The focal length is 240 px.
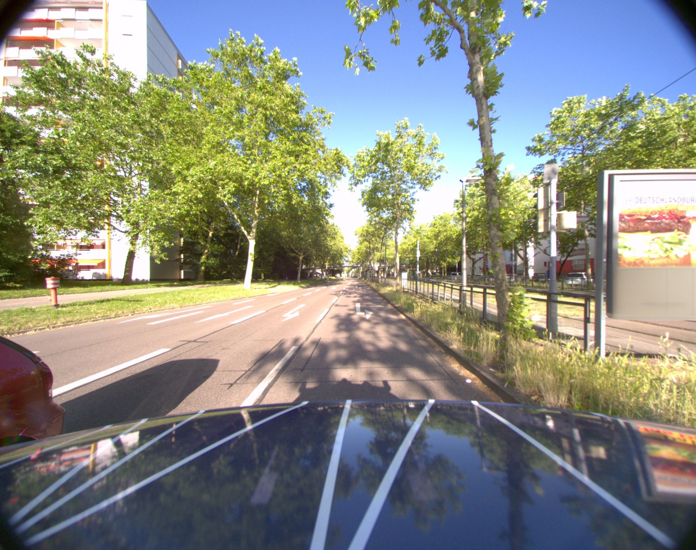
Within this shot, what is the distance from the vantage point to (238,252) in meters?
39.8

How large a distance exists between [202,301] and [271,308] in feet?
16.8

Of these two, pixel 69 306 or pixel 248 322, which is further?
pixel 69 306

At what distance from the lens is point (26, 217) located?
14.4 m

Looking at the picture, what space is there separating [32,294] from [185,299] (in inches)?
302

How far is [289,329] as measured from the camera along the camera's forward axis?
313 inches

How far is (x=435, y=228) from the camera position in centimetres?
4064

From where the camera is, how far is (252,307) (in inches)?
535

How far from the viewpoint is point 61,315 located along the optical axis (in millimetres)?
9350

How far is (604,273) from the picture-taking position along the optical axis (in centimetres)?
323

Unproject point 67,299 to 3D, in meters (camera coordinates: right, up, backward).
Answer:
(-15.13, -1.17, -13.11)

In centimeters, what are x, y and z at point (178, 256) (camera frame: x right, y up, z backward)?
(-2896, 361, -4155)

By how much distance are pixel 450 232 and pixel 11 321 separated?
42.5 metres

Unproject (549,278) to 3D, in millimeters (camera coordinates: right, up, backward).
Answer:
(4571, -27, -5578)

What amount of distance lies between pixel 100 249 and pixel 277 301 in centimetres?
3684

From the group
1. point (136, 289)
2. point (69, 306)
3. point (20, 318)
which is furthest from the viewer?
point (136, 289)

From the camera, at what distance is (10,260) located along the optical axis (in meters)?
13.6

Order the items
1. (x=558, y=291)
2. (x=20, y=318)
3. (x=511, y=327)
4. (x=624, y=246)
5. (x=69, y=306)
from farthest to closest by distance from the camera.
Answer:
(x=69, y=306) → (x=20, y=318) → (x=558, y=291) → (x=511, y=327) → (x=624, y=246)

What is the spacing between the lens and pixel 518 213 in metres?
4.19

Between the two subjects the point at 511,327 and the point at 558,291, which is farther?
the point at 558,291

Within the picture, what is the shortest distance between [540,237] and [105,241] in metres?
47.9

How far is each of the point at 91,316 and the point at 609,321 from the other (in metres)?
15.1

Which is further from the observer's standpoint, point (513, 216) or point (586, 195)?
point (586, 195)
